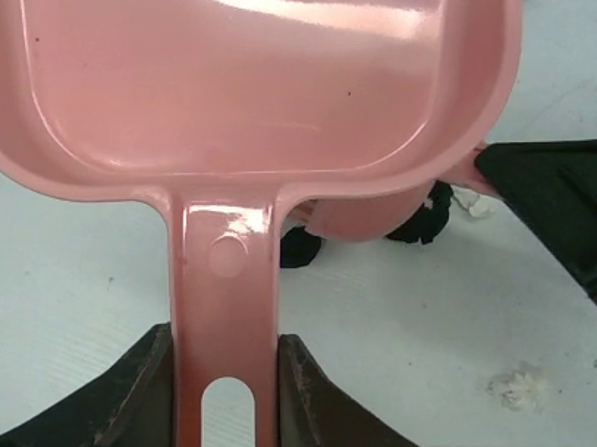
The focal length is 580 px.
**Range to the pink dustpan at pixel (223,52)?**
The pink dustpan at pixel (223,52) sits about 6.1 inches away.

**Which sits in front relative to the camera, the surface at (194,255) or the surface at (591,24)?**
I'd say the surface at (194,255).

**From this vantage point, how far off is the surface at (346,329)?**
15.5 inches or so.

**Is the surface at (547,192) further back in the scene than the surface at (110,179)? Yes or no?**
yes

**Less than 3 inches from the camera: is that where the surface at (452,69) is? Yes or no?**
no

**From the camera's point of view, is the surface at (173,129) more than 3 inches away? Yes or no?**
yes

